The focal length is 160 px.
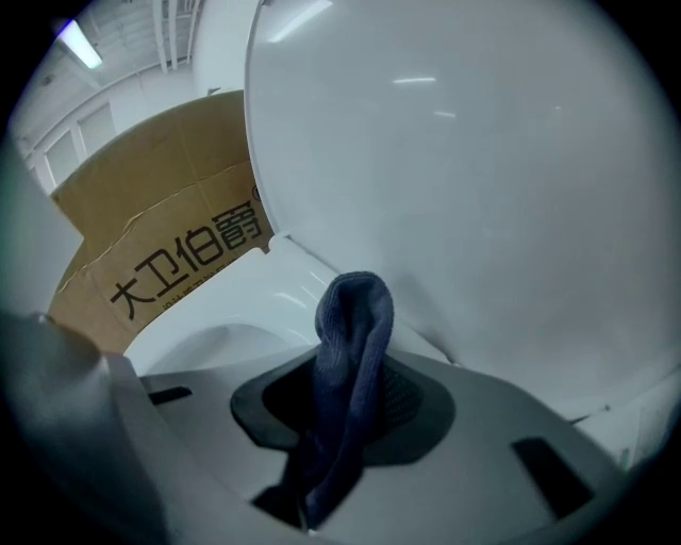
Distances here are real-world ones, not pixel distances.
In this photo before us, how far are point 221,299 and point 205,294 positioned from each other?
3.3 cm

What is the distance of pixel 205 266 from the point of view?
0.831 ft

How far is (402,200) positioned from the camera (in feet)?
0.270

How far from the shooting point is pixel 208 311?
0.160m

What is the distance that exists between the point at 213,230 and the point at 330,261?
0.246 meters

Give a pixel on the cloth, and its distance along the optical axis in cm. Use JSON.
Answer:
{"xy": [350, 342], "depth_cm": 8.8}

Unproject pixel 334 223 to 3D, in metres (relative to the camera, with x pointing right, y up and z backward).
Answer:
(-0.009, 0.039, -0.134)

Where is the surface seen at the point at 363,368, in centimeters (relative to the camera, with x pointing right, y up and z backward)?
(1.0, -5.6, -7.9)

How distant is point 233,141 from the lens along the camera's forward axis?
7.17 inches

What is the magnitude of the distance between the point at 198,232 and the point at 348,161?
0.294 metres

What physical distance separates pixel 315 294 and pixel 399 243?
0.099 m

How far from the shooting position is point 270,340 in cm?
24.7

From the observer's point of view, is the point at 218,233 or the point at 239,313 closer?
the point at 239,313

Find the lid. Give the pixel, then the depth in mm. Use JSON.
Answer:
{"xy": [457, 160], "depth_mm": 52}

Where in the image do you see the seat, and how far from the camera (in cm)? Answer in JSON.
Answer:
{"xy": [250, 302], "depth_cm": 16.8}

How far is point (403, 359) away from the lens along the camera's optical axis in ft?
0.259

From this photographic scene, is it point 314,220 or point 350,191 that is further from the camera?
point 314,220

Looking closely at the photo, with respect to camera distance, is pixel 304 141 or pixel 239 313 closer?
pixel 304 141

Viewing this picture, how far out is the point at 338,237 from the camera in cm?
14.1

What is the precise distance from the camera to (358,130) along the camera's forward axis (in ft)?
0.239
